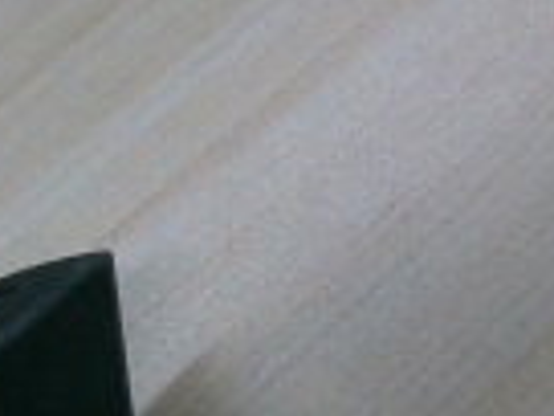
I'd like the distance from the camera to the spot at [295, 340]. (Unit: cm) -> 10.5 centimeters
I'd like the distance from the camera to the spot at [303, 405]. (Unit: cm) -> 10.2 centimeters
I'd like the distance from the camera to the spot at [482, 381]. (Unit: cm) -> 9.8 centimeters
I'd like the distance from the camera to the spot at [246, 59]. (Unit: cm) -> 12.6 centimeters
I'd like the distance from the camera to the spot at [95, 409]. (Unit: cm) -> 8.4 centimeters
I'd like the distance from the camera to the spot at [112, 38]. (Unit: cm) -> 13.2 centimeters
